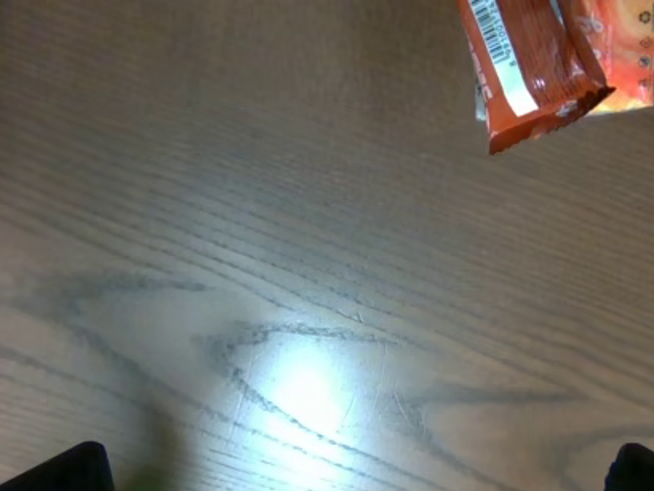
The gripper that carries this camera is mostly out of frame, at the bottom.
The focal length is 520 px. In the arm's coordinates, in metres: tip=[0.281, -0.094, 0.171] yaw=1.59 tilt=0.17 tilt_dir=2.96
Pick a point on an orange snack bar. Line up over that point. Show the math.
Orange snack bar: at (542, 85)
Going straight down, the gripper lands at: (342, 253)
Gap right in the picture ≈ 0.074 m
Gap up in the picture ≈ 0.079 m
Picture right, in the arm's axes = (cos(yaw), sin(yaw)) = (cos(1.59), sin(1.59)) = (-0.019, 1.000)
Picture up, in the arm's axes = (-sin(yaw), cos(yaw)) = (-1.000, -0.019)
Move = gap right * picture right + gap up * picture up = 0.074 * (-0.019, 1.000) + 0.079 * (-1.000, -0.019) = (-0.080, 0.072) m
Goal = tip + move = (0.281, -0.094) + (-0.080, 0.072) = (0.201, -0.022) m
Length of the move = sqrt((-0.080)^2 + 0.072^2) = 0.108 m
Already lined up (within 0.02 m)? 0.108 >= 0.02, so no
